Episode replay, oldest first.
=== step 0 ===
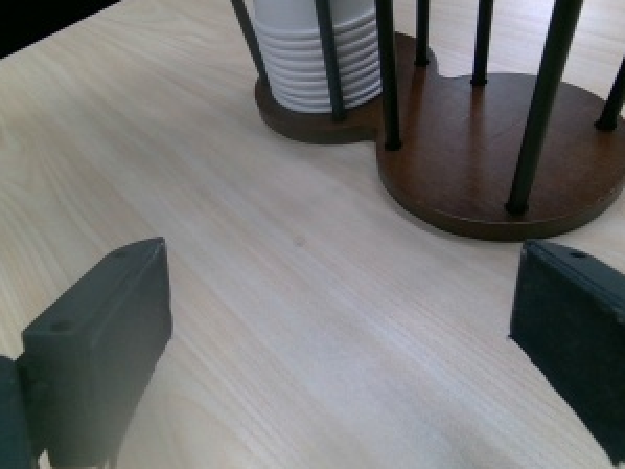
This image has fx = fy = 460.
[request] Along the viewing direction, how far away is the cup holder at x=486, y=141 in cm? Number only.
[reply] 20.7
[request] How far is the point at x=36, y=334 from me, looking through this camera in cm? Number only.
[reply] 6.3
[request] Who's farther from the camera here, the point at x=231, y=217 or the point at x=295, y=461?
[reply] point at x=231, y=217
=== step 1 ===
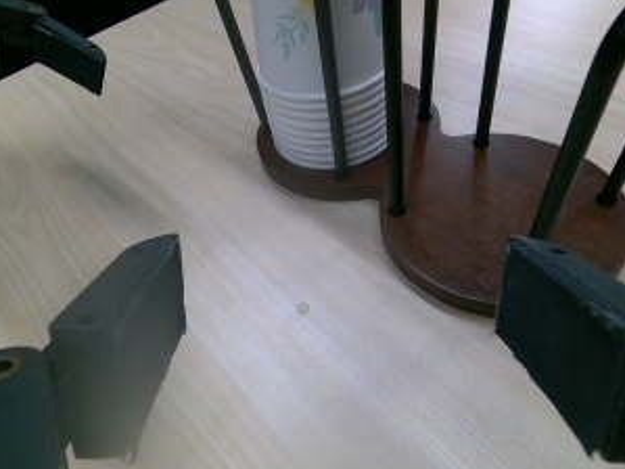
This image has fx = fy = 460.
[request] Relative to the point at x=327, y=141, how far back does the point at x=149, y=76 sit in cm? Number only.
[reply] 14.7
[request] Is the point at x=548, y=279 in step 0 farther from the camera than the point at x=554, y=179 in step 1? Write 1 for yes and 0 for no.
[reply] 0
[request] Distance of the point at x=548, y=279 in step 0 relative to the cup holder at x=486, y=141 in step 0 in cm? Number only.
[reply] 13.7
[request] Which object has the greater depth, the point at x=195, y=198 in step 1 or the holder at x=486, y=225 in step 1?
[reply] point at x=195, y=198 in step 1
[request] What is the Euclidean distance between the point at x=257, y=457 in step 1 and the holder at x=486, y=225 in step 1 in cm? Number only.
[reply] 13.4
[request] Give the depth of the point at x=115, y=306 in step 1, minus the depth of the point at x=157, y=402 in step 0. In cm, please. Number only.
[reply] -9.3
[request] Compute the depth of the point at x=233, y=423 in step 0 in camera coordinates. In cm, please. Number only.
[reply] 15.2
